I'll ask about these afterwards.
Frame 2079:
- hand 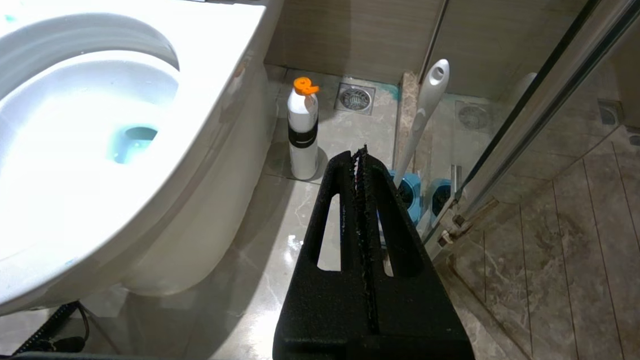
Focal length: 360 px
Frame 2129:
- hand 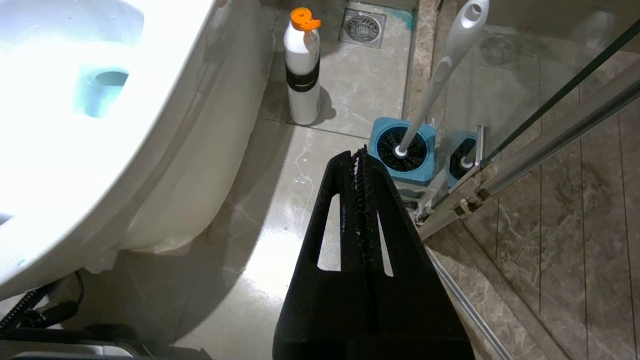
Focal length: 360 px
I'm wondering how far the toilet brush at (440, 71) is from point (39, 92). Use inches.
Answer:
That's roughly 20.3 inches.
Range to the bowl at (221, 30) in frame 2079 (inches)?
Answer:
That's 19.3 inches.
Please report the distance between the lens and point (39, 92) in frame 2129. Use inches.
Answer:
19.1 inches.
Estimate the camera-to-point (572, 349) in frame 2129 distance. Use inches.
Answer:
23.9 inches from the camera.
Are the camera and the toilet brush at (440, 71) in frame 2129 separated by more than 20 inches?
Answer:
No
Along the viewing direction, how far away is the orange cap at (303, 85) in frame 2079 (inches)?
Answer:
24.2 inches, roughly.
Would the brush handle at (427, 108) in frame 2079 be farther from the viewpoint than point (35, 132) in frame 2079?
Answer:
No
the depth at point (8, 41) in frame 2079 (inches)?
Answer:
Its depth is about 18.8 inches.
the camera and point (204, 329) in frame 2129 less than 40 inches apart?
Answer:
Yes
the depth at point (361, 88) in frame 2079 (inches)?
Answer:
Maybe 39.3 inches.
